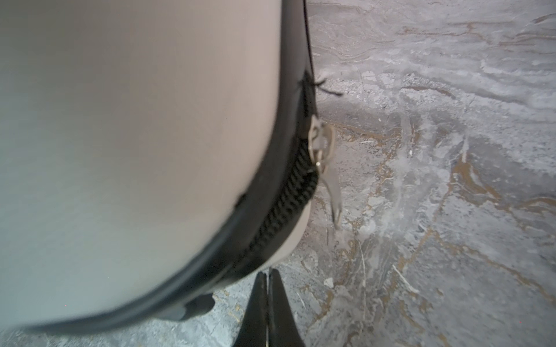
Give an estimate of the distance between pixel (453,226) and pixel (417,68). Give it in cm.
My estimate is 14 cm.

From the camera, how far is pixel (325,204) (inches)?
Roughly 6 in from the viewpoint.

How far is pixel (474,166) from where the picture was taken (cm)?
The camera is 14 cm from pixel (474,166).

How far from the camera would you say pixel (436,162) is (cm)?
Pixel (436,162) sits about 14 cm away.

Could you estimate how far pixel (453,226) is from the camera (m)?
The camera is 0.12 m from pixel (453,226).

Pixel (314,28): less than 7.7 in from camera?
no

